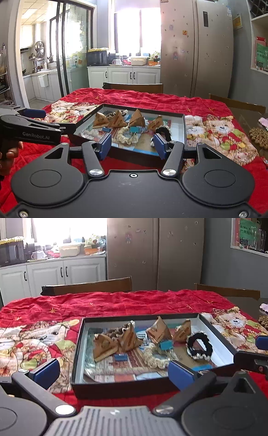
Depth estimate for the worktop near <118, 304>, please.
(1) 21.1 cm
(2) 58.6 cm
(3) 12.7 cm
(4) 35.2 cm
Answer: (2) 58.6 cm
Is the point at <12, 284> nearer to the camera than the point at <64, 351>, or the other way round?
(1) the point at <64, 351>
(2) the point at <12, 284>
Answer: (1) the point at <64, 351>
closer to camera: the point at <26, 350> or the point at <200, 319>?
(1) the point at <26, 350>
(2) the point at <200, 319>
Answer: (1) the point at <26, 350>
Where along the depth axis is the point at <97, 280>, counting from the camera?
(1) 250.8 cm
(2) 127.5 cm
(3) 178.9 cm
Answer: (3) 178.9 cm
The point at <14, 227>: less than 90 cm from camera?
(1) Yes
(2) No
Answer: (2) No
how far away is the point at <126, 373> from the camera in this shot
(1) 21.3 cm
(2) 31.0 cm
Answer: (2) 31.0 cm
